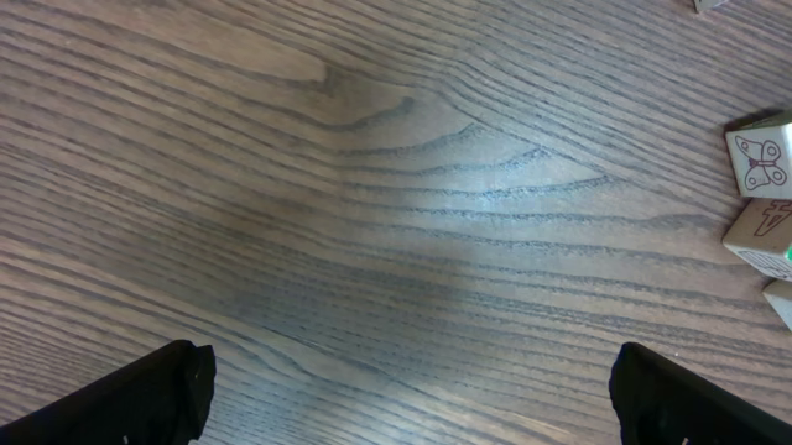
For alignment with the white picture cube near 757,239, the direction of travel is right.
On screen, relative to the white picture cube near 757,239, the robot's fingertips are lower.
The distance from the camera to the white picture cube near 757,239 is 16.7 cm.
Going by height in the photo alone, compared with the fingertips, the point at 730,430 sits lower.
